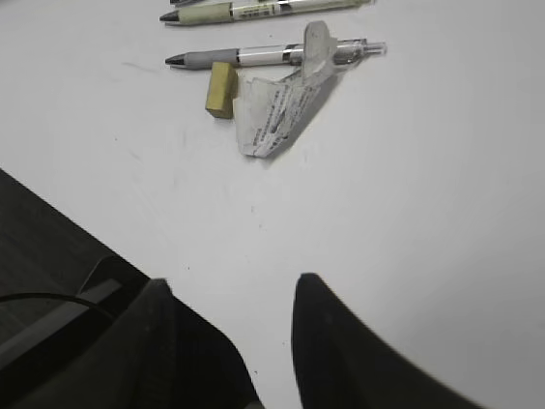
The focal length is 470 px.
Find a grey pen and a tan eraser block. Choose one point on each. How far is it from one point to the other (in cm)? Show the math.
Grey pen: pixel (255, 55), depth ≈ 31.2 cm
Tan eraser block: pixel (221, 89), depth ≈ 29.8 cm
Offset across the image ≈ 3.4 cm
Depth offset = 31.2 − 29.8 = 1.4 cm
Distance = √(offset across the image² + depth offset²) = √(3.4² + 1.4²) = 3.7 cm
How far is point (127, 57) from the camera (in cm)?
34.3
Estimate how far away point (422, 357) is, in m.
0.272
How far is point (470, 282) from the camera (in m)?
0.268
